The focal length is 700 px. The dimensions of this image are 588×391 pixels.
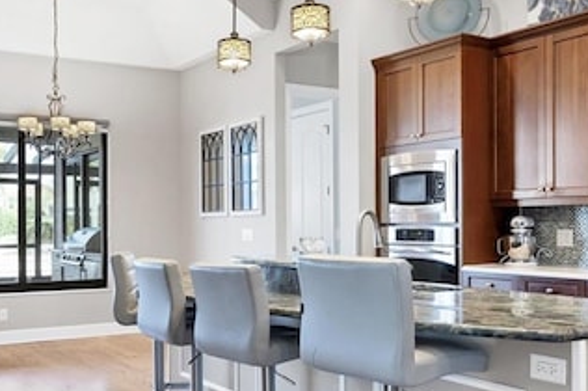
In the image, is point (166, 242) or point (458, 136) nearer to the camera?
point (458, 136)

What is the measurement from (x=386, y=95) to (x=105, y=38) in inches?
130

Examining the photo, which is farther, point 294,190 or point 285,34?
point 294,190

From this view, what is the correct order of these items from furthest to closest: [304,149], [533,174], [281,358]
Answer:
[304,149], [533,174], [281,358]

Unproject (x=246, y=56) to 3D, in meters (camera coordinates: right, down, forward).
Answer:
(-0.25, -0.72, 3.68)

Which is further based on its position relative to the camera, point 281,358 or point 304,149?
point 304,149

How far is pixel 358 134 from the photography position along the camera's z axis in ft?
17.6

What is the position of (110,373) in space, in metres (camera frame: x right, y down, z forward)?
(-1.48, 1.43, 5.48)

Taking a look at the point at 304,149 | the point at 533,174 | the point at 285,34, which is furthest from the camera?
the point at 304,149

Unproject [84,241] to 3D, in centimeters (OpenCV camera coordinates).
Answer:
(-229, 50, 747)

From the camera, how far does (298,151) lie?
749cm

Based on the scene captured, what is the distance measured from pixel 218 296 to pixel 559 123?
9.60 feet

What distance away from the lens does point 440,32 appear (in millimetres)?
5553

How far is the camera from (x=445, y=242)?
494 cm

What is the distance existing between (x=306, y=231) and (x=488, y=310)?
490 centimetres

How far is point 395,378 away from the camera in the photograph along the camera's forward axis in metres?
2.00

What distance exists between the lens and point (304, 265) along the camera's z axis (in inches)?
86.8

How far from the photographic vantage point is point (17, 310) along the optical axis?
692 centimetres

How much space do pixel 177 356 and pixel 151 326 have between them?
1.00 m

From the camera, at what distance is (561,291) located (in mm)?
4220

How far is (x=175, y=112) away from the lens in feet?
26.4

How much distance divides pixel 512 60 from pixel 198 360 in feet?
10.2

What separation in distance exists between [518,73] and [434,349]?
10.5 feet
